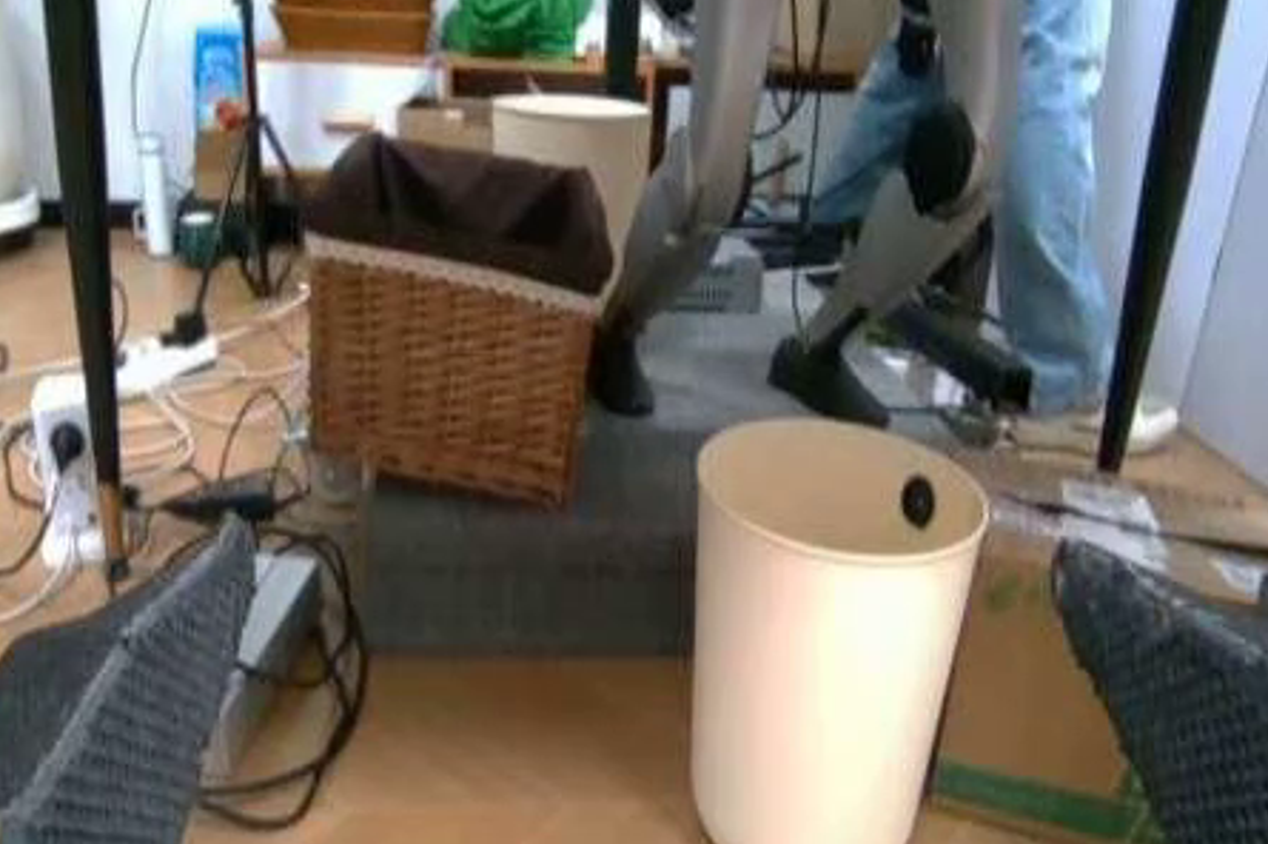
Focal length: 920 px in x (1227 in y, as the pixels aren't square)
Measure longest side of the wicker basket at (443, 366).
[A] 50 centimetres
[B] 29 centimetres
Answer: B
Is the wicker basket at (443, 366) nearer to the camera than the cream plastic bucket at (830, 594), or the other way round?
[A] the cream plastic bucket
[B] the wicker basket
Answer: A
